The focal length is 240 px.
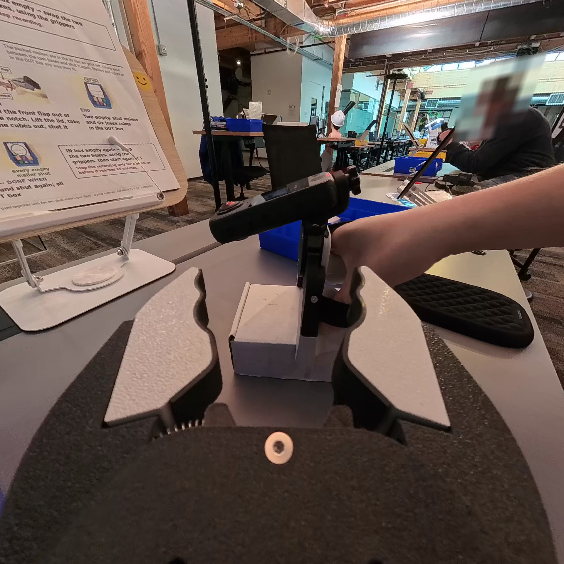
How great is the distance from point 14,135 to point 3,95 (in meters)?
0.04

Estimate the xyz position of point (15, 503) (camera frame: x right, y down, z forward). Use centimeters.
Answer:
(-5.0, 4.2, 4.4)

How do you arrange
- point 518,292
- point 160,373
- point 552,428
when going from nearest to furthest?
1. point 160,373
2. point 552,428
3. point 518,292

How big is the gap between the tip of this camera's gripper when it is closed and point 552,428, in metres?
0.30

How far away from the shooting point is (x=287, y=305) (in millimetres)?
287

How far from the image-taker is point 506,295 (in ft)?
1.34

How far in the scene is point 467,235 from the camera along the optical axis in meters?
0.17

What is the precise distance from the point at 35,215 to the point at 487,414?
393 mm

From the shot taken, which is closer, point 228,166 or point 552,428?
point 552,428

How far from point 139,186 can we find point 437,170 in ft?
6.80

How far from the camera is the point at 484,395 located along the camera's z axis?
0.06m

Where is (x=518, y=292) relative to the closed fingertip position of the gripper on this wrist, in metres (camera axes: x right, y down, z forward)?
(0.417, 0.026, 0.271)

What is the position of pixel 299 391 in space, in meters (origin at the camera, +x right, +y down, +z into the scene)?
(0.018, 0.114, 0.247)

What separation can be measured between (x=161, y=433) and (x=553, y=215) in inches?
9.54

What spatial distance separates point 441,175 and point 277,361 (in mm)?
2101

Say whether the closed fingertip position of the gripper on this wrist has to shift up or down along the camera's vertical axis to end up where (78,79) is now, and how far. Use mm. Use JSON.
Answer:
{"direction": "up", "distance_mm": 253}

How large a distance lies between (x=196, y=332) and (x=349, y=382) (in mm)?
52

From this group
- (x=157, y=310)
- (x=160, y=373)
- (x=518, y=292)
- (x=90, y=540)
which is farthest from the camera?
(x=518, y=292)

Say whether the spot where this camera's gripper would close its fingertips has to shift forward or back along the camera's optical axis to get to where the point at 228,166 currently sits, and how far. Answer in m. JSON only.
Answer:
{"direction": "forward", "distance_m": 2.396}

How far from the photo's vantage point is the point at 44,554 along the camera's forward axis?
0.04m

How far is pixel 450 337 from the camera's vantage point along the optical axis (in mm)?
321

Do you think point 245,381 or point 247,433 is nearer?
point 247,433

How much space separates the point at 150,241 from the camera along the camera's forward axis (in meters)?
0.57

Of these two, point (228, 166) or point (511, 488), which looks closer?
point (511, 488)

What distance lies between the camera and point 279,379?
25.7 cm

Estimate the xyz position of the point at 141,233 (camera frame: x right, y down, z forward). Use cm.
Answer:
(-152.0, -52.6, 255.9)

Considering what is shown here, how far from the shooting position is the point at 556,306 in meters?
1.56
